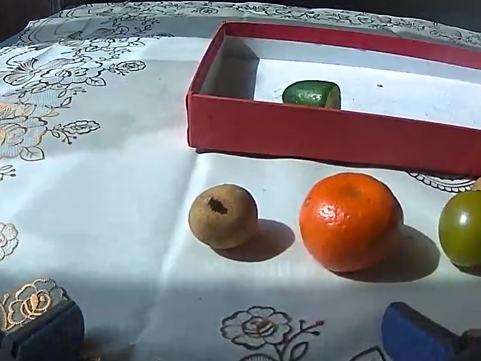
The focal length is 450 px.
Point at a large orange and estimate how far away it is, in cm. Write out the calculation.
Location: (348, 213)
Edge pixels: (304, 244), (395, 198)
Size in pixels = √((395 − 304)² + (244 − 198)²) = 102 px
True size ≈ 4.2 cm
Distance from the camera = focal length × true size / size in pixels = 450 × 4.2 / 102 = 18.5 cm
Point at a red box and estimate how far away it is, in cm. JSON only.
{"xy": [457, 112], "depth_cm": 33.7}
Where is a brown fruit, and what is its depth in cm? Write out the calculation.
Location: (223, 219)
Edge pixels: (188, 217), (257, 217)
Size in pixels = 257 − 188 = 69 px
True size ≈ 2.9 cm
Distance from the camera = focal length × true size / size in pixels = 450 × 2.9 / 69 = 18.9 cm
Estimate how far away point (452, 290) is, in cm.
17.7
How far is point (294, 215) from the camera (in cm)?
21.9
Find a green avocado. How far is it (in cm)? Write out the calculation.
Location: (305, 92)
Edge pixels: (284, 90), (340, 96)
Size in pixels = √((340 − 284)² + (96 − 90)²) = 56 px
True size ≈ 3.6 cm
Distance from the camera = focal length × true size / size in pixels = 450 × 3.6 / 56 = 28.9 cm
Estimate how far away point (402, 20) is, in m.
0.63
